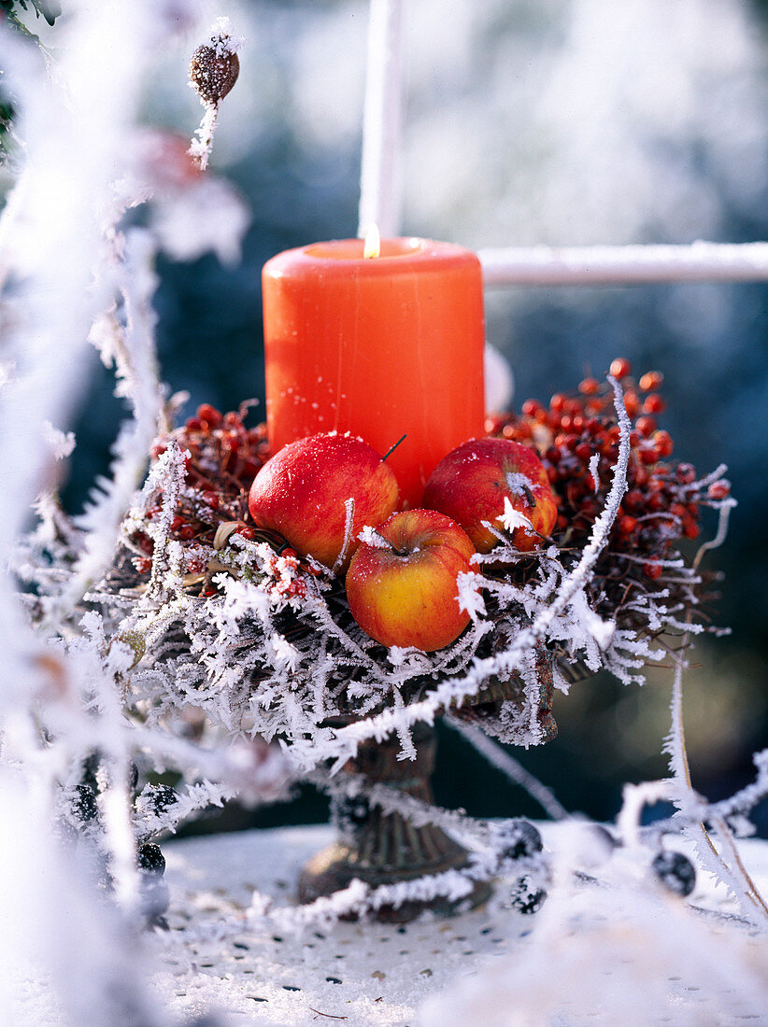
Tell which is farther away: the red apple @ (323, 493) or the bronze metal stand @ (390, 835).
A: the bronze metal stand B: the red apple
A
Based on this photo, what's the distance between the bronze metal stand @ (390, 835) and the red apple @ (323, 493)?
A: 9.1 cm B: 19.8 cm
B
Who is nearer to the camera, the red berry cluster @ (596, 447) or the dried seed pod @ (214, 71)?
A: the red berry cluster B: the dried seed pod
B
